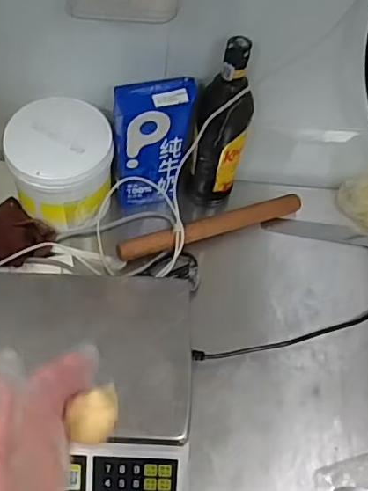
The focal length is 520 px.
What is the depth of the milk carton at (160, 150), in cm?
77.9
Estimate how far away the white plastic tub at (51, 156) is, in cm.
78.9
